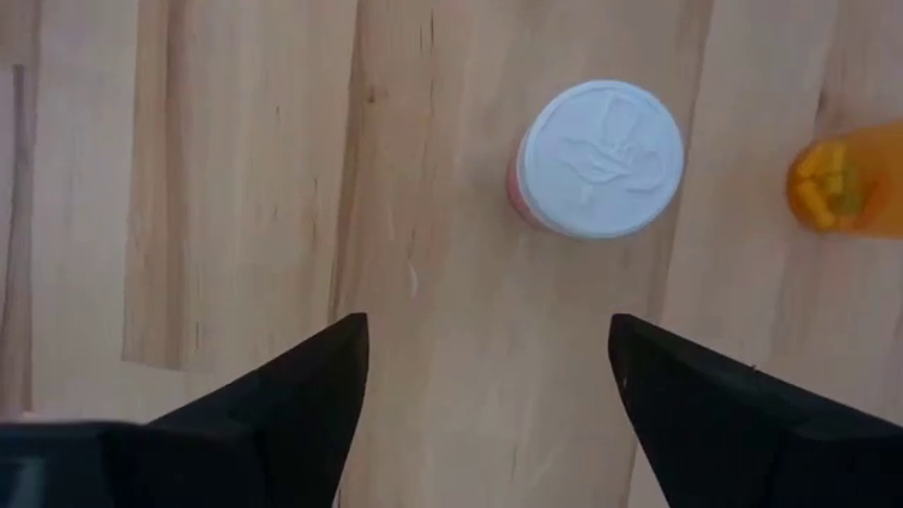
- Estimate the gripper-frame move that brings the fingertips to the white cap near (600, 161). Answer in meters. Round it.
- Go 0.03 meters to the right, 0.04 meters up and 0.02 meters forward.
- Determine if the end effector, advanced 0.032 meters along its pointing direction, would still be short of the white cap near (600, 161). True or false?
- false
